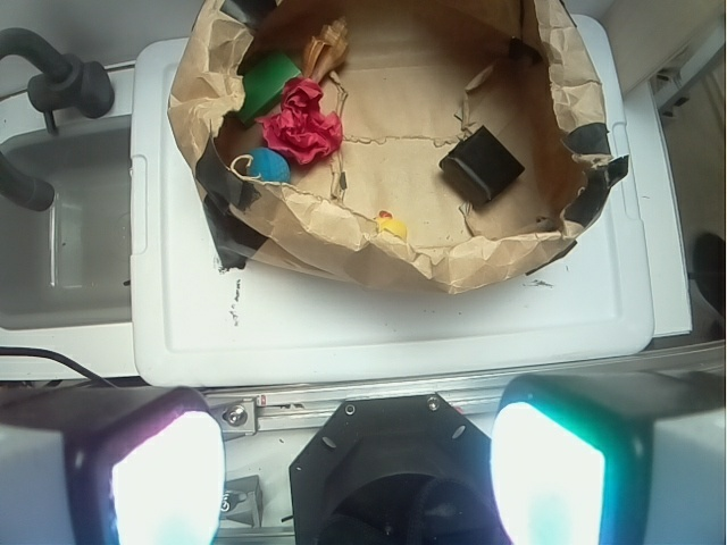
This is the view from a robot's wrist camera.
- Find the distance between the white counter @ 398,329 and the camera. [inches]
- Around 11.1 in.
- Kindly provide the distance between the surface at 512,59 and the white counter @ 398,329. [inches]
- About 9.3 in, straight-line.
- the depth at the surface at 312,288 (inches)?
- Around 11.2 in.
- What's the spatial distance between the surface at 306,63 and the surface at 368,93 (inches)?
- About 2.2 in, straight-line.
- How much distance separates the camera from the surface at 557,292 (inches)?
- I'd say 11.1 in.
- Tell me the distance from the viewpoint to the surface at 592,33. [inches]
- Around 11.7 in.
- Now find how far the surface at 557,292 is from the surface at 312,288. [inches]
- Straight line: 7.4 in.
